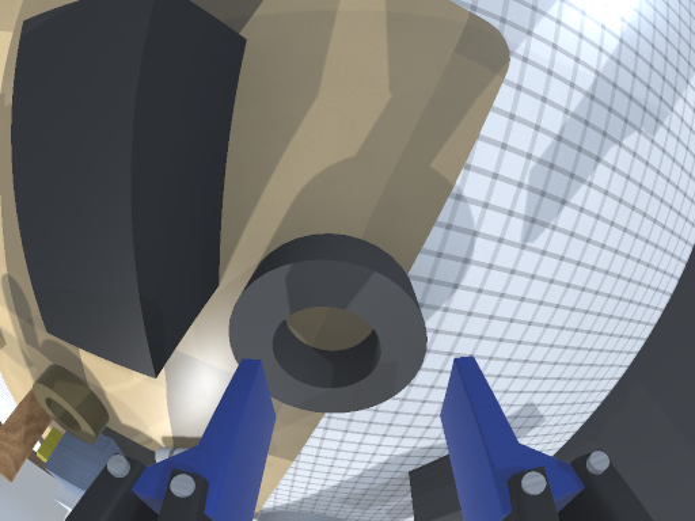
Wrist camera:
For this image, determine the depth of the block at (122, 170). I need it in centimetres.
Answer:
Approx. 4.1 centimeters.
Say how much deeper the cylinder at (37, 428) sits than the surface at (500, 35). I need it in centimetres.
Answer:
Approx. 5.5 centimeters.
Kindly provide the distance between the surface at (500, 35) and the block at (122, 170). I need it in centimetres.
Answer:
Approx. 9.9 centimeters.
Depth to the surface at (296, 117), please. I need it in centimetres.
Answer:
Approx. 8.0 centimeters.
